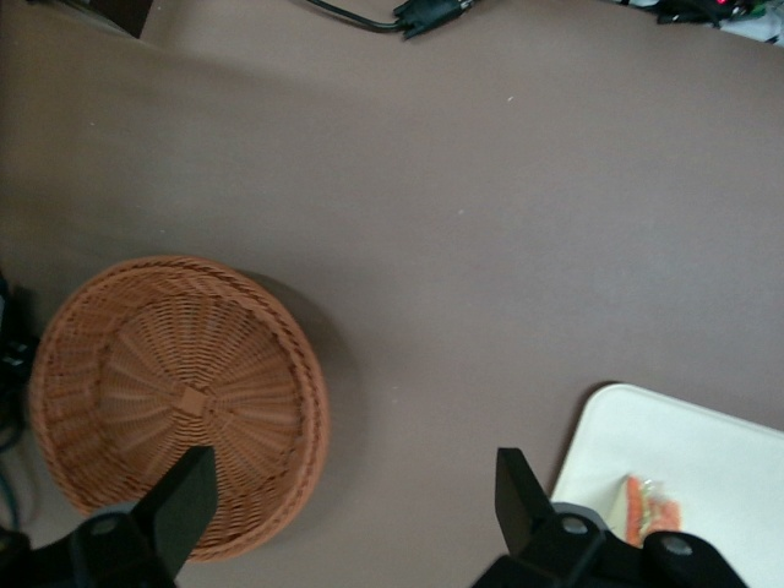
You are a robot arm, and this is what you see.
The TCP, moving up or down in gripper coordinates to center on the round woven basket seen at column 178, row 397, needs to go 9.7 cm down.
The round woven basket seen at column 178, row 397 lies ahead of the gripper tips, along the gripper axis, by 30.3 cm.
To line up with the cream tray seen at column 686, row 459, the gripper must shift right.
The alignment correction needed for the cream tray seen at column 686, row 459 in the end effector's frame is 29.2 cm right and 14.6 cm down.
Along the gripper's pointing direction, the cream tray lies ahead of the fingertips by 26.5 cm.
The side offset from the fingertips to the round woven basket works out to 20.5 cm left.
